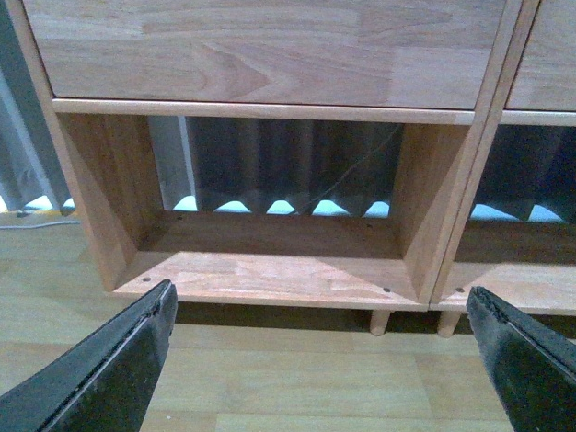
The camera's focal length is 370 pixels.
Operator: Is the spot at pixel (529, 321) or the spot at pixel (420, 200) the nearer one?
Robot: the spot at pixel (529, 321)
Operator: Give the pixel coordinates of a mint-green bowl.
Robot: No mint-green bowl in view, so I can't say.
Operator: Please estimate how far the spot at pixel (178, 379) lies from the spot at pixel (203, 288). (in meters)
Robot: 0.167 m
Operator: Locate the pale wood floor with one point.
Robot: (270, 380)
